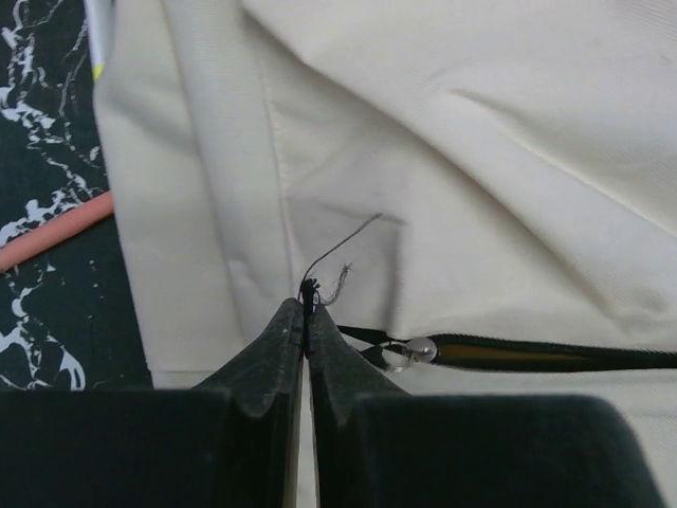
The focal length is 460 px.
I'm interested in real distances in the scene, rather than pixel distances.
measured distance point [237, 350] to point [478, 402]: 18 cm
farther item, point [124, 328] vs point [504, 328]: point [124, 328]
point [580, 121] depth (from camera): 15 cm
depth to point [90, 413]: 3 cm
